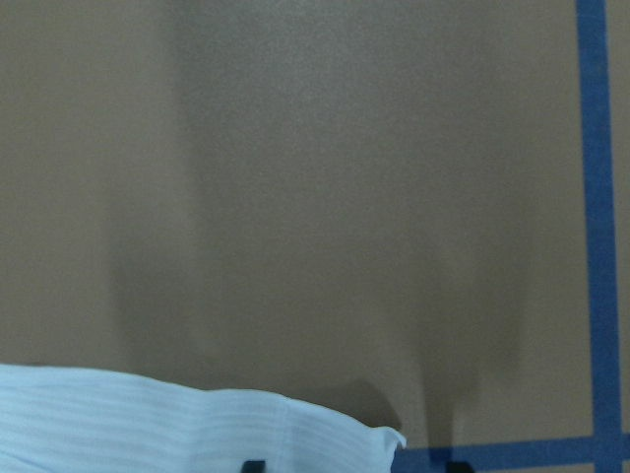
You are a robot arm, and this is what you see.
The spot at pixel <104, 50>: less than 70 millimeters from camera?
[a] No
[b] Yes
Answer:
a
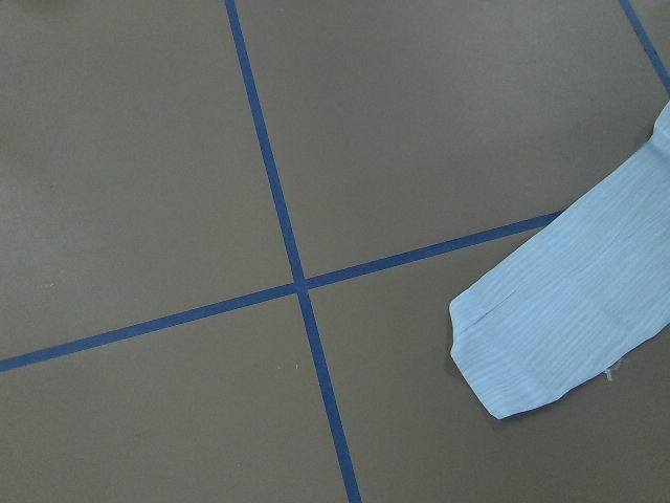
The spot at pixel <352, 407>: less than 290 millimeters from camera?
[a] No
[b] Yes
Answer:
a
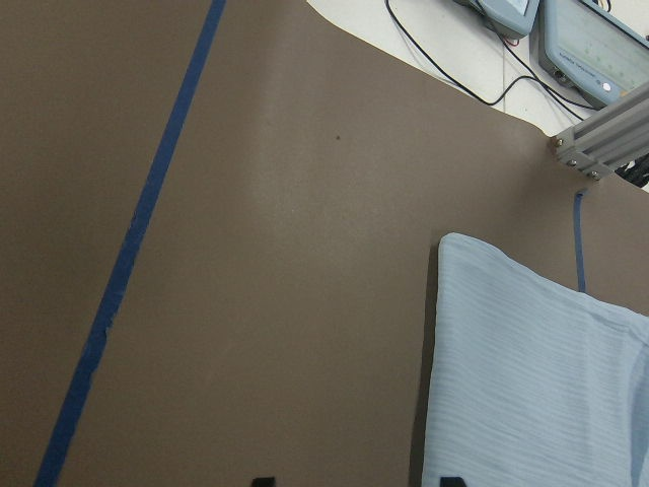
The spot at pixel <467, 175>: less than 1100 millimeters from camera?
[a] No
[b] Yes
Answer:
b
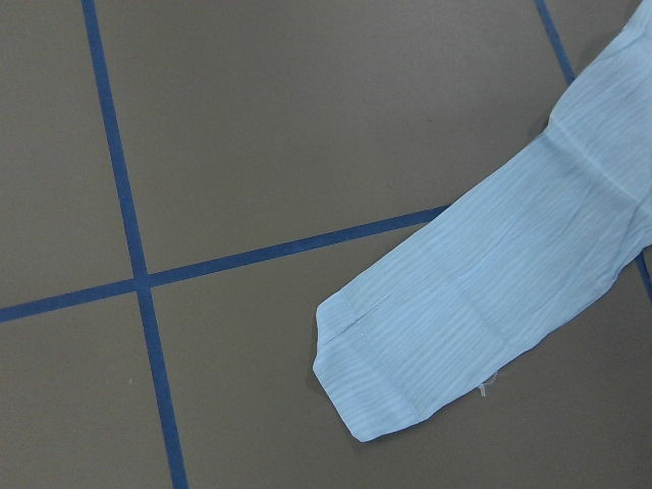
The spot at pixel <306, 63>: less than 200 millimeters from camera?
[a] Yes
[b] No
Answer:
b
